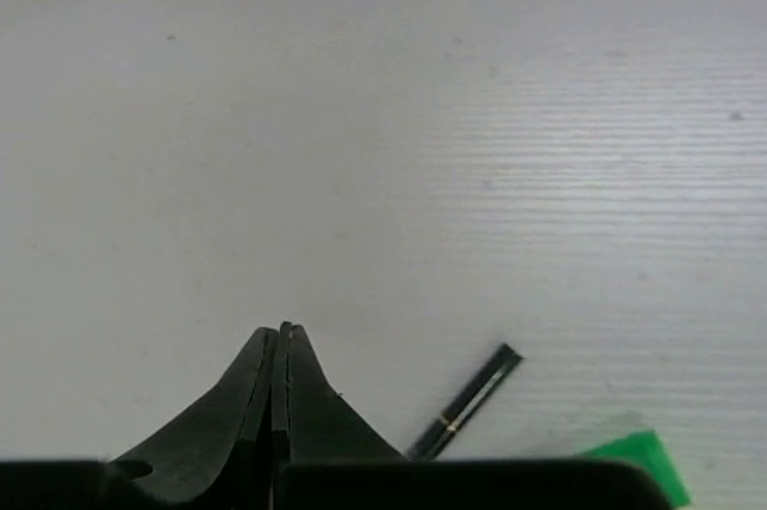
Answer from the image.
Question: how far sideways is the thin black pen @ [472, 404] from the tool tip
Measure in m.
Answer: 0.066 m right

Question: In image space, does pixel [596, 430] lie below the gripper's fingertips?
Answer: yes

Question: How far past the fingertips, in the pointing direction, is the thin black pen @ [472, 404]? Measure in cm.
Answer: 3.4 cm

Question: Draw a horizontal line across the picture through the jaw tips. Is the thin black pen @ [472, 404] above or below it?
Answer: below

